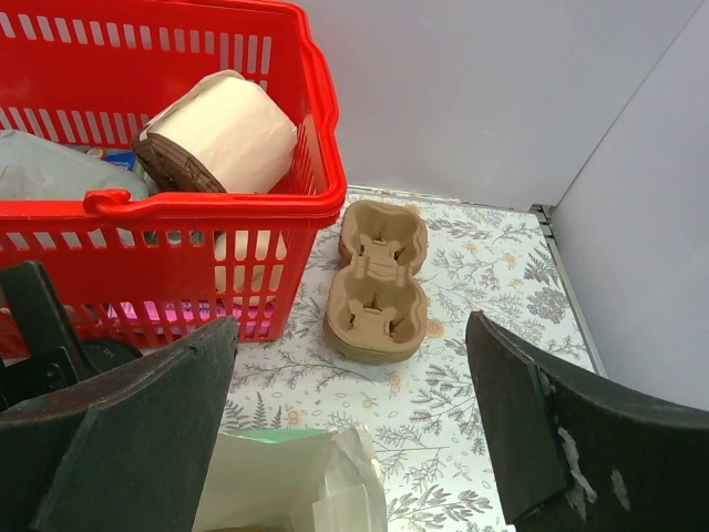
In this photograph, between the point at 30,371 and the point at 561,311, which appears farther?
the point at 561,311

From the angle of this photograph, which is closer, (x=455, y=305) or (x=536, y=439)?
(x=536, y=439)

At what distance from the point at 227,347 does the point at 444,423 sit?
1.228ft

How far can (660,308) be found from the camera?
50.3 centimetres

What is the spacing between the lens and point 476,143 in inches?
24.89

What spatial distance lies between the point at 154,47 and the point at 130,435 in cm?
49.8

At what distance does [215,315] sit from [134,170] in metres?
0.236

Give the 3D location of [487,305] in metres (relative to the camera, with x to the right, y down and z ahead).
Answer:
(0.174, 0.045, 0.570)

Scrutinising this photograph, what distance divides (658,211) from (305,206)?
46.8 centimetres

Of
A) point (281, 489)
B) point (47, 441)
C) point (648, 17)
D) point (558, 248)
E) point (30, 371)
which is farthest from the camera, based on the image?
point (558, 248)

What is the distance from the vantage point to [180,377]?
10.2cm

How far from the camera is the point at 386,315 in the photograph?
1.640 ft

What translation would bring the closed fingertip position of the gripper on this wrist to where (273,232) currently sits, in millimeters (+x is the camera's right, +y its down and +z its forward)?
(-55, -46, 150)

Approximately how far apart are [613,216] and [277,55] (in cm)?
48.4

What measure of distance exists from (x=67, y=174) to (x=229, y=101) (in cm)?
14.8

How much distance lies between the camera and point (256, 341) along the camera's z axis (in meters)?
0.450

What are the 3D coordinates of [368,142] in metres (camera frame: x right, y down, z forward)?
(0.020, -0.185, 0.629)

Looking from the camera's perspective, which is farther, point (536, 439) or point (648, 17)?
point (648, 17)

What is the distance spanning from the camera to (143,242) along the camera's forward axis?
29.1 cm

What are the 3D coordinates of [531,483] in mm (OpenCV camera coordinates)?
(39, 47, 95)

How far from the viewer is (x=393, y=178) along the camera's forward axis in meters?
0.680

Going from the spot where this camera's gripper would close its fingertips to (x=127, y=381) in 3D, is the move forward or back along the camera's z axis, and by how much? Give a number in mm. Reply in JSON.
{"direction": "back", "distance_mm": 61}

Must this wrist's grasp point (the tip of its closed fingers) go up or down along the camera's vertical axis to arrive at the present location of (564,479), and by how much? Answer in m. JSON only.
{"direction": "down", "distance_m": 0.020}

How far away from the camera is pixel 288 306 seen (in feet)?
1.294

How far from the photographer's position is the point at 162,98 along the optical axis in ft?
1.650

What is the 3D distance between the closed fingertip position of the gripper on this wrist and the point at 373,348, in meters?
0.285

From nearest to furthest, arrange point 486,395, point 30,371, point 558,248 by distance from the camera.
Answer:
1. point 486,395
2. point 30,371
3. point 558,248
